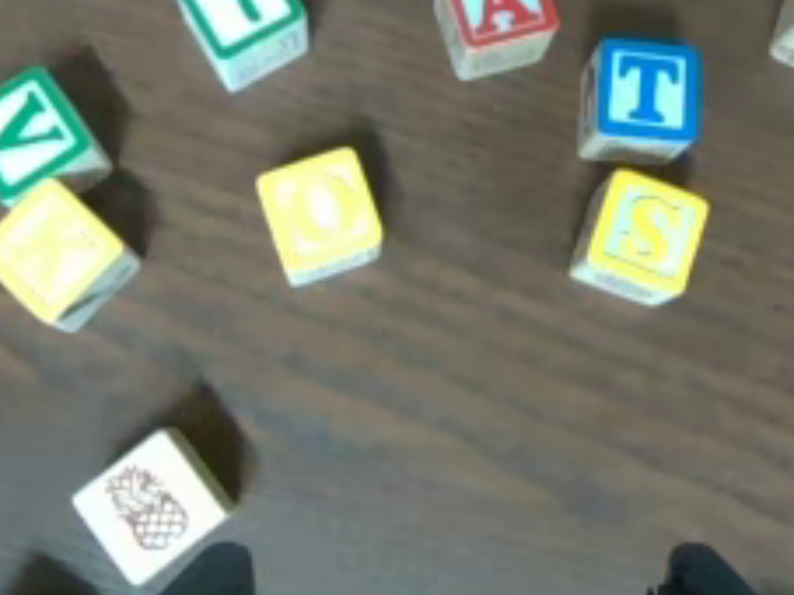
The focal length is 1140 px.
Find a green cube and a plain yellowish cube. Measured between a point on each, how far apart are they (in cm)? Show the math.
Green cube: pixel (22, 131), depth ≈ 32.0 cm
Plain yellowish cube: pixel (61, 260), depth ≈ 31.4 cm
Gap in the image plane ≈ 3.9 cm
Depth gap = 32.0 − 31.4 = 0.6 cm
Distance = √(gap in the image plane² + depth gap²) = √(3.9² + 0.6²) = 3.9 cm
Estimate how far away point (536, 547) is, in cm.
33.8
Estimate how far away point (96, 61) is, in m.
0.357
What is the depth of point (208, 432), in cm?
33.7
